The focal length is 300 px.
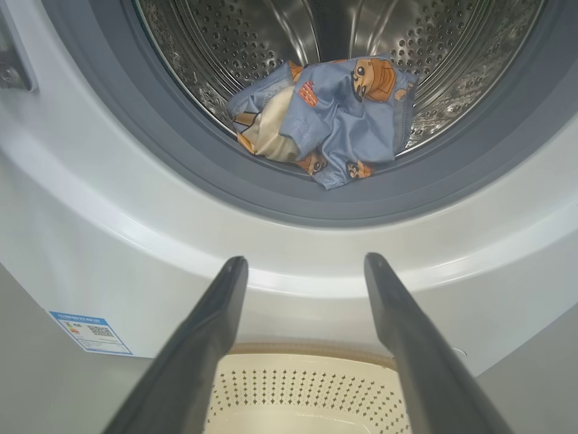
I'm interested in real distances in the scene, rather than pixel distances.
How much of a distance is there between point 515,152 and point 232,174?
0.659ft

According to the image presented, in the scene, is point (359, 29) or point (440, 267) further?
point (359, 29)

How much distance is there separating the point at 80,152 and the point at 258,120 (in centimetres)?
13.4

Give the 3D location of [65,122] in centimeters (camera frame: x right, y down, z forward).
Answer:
(-14.5, -6.2, 19.7)

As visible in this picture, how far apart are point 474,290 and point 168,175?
285mm

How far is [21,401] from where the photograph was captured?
38.8cm

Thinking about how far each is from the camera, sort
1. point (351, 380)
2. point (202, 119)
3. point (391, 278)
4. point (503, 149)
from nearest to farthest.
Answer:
point (391, 278) → point (503, 149) → point (202, 119) → point (351, 380)

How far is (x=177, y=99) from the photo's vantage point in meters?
0.225

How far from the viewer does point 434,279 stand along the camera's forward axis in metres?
0.261

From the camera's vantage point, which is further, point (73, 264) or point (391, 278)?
point (73, 264)

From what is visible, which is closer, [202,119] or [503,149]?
[503,149]

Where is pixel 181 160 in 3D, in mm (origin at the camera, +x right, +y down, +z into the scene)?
(-76, -40, 215)

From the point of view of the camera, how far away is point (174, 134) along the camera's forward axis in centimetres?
20.4

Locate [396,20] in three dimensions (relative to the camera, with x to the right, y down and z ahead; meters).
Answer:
(0.161, -0.296, 0.416)

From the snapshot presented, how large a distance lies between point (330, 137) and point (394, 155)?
6.0 centimetres

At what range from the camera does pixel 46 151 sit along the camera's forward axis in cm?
21.0

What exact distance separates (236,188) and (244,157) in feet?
0.132

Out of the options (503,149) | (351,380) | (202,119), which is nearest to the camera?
(503,149)

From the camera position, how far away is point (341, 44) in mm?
446

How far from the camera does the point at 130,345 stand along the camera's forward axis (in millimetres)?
386

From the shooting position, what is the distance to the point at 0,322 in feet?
1.504

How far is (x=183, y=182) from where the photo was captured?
22.8 centimetres

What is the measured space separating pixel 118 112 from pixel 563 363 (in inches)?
27.34
